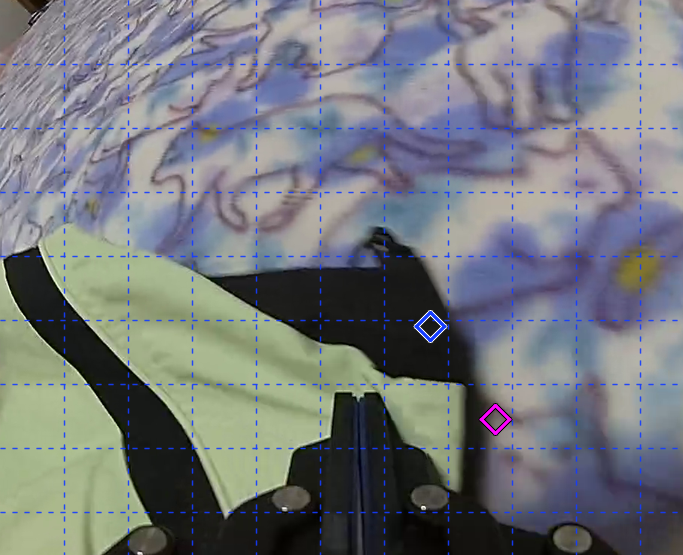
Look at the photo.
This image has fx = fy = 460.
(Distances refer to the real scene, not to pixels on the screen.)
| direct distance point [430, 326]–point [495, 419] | 32mm. |
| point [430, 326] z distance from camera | 128mm. |
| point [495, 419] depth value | 112mm. |
